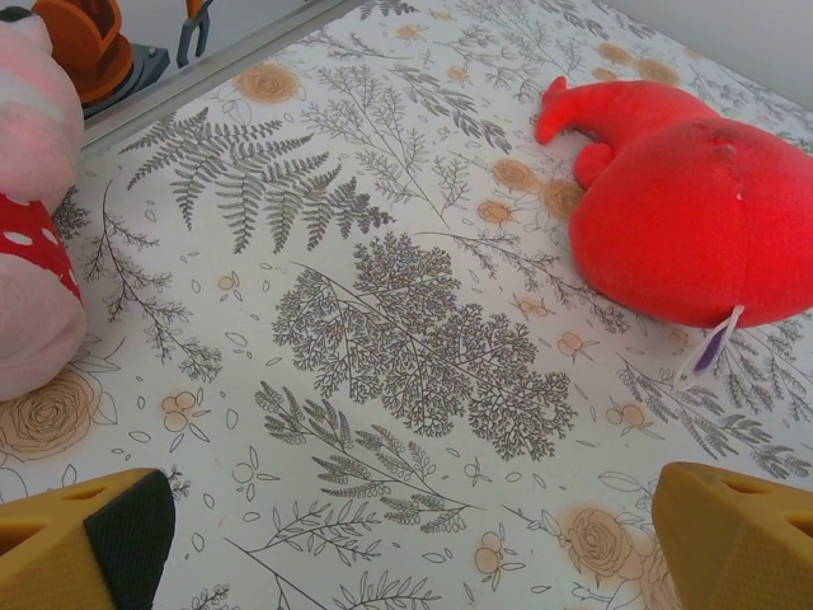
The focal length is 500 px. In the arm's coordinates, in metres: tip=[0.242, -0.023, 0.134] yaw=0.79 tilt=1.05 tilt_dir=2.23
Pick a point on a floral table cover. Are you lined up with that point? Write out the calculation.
Floral table cover: pixel (357, 348)
Spot straight below the gripper: (342, 570)
Error right in the picture ≈ 0.001 m
Error up in the picture ≈ 0.097 m
Picture right, in the arm's axes = (cos(yaw), sin(yaw)) = (cos(0.79), sin(0.79)) = (0.704, 0.710)
Picture up, in the arm's axes = (-sin(yaw), cos(yaw)) = (-0.710, 0.704)
Move = error right × picture right + error up × picture up = 0.001 × (0.704, 0.710) + 0.097 × (-0.710, 0.704) = (-0.068, 0.069) m
Target = tip + move = (0.242, -0.023) + (-0.068, 0.069) = (0.174, 0.046) m
Length of the move = √((-0.068)² + 0.069²) = 0.097 m
Lined up (within 0.02 m)? 0.097 ≥ 0.02, so no
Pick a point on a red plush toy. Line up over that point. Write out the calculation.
Red plush toy: pixel (692, 221)
Spot straight below the gripper: (342, 570)
Error right in the picture ≈ 0.138 m
Error up in the picture ≈ 0.129 m
Picture right, in the arm's axes = (cos(yaw), sin(yaw)) = (cos(0.79), sin(0.79)) = (0.704, 0.710)
Picture up, in the arm's axes = (-sin(yaw), cos(yaw)) = (-0.710, 0.704)
Move = error right × picture right + error up × picture up = 0.138 × (0.704, 0.710) + 0.129 × (-0.710, 0.704) = (0.006, 0.189) m
Target = tip + move = (0.242, -0.023) + (0.006, 0.189) = (0.248, 0.166) m
Length of the move = √(0.006² + 0.189²) = 0.189 m
Already lined up (within 0.02 m)? 0.189 ≥ 0.02, so no
